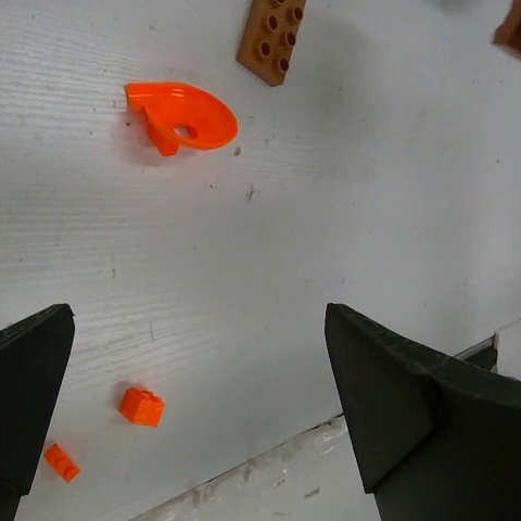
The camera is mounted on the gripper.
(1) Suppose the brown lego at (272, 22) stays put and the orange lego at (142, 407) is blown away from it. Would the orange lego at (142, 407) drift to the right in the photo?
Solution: no
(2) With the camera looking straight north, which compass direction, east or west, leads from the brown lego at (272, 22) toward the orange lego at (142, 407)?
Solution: west
